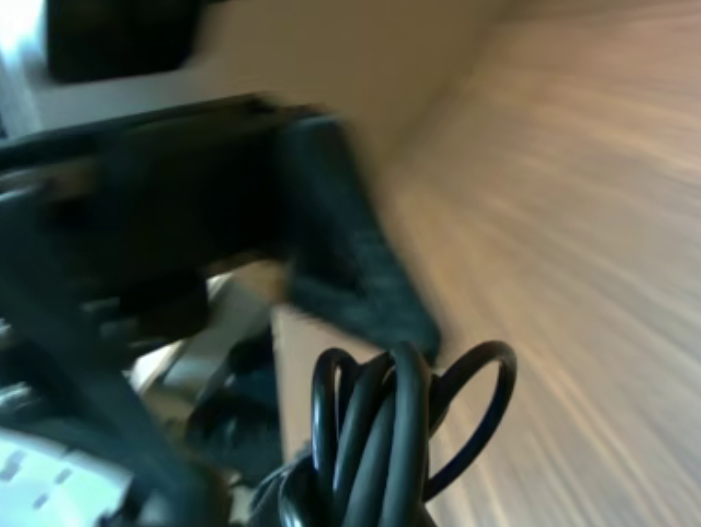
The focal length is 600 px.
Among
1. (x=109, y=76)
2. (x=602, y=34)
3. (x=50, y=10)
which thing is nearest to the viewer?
(x=50, y=10)

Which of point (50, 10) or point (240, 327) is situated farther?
point (240, 327)

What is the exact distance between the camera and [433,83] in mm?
831

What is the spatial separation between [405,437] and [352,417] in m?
0.011

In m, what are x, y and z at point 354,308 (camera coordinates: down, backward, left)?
(0.013, -0.168, -0.001)

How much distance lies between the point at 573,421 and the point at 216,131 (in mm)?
266

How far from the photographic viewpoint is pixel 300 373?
700mm

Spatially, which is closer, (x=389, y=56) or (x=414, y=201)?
(x=414, y=201)

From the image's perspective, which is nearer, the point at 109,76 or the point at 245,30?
the point at 109,76

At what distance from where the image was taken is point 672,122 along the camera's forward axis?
404 millimetres

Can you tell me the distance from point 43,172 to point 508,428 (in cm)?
31.1

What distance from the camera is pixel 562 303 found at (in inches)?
15.56

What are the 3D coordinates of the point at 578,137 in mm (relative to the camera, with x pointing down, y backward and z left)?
(-102, -490, -186)

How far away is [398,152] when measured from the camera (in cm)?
84.6

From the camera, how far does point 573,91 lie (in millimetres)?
538

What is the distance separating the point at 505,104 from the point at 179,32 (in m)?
0.546

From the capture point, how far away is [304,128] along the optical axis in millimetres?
171

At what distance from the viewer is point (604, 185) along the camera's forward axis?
0.427 meters

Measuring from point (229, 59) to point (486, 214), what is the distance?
43.2 cm

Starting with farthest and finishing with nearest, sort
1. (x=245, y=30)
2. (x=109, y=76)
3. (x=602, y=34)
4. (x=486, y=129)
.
1. (x=245, y=30)
2. (x=486, y=129)
3. (x=602, y=34)
4. (x=109, y=76)

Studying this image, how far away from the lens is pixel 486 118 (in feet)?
2.170

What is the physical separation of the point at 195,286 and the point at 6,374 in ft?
0.195

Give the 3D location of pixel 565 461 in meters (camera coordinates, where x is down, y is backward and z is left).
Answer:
(0.108, -0.322, -0.118)
